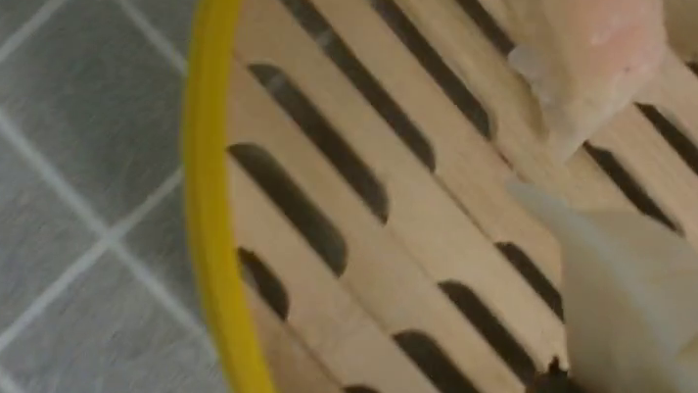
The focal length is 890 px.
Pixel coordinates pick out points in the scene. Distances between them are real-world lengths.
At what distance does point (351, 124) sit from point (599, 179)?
0.178ft

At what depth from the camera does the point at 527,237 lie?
0.189 meters

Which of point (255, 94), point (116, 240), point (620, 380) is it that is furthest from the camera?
point (116, 240)

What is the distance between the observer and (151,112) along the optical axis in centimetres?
20.5

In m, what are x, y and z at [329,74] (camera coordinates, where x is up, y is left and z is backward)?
(0.025, 0.004, -0.186)

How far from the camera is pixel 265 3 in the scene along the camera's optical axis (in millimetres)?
183

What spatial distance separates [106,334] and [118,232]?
24mm

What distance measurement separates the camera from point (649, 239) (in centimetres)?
11.4

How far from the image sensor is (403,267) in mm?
186

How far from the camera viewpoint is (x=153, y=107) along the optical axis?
0.206 m

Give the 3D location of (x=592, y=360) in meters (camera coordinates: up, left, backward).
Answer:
(-0.020, -0.029, -0.109)

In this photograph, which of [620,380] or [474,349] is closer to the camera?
[620,380]

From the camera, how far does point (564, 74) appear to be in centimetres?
18.6

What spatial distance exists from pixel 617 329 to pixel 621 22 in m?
0.096

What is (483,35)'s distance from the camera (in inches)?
7.46

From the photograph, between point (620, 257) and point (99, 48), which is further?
point (99, 48)

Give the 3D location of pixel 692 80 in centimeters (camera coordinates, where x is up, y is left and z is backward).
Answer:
(2.5, -7.3, -19.5)

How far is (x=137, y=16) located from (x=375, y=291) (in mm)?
85

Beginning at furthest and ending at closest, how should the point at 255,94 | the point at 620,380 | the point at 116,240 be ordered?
1. the point at 116,240
2. the point at 255,94
3. the point at 620,380

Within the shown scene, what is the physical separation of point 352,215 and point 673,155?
0.230 ft

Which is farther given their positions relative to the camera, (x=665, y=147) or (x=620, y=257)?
(x=665, y=147)

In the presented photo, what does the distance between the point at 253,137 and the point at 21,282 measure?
6.7 cm

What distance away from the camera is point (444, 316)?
0.610ft
